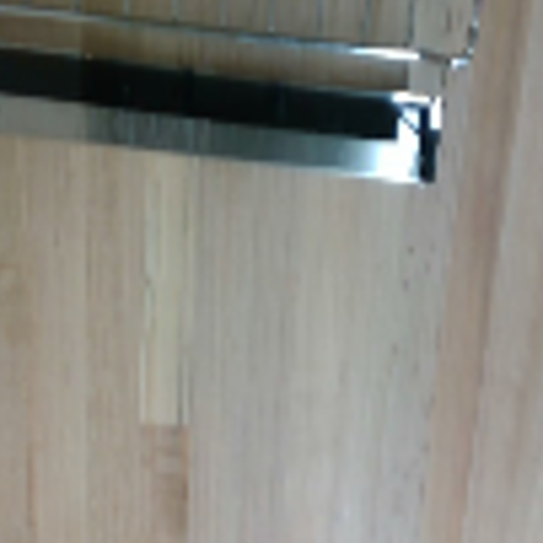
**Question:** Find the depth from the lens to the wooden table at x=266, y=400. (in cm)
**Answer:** Roughly 45.3 centimeters

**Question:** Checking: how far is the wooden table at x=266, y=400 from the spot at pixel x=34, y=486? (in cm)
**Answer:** Roughly 16.5 centimeters

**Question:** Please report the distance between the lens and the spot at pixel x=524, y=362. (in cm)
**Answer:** Roughly 45.3 centimeters

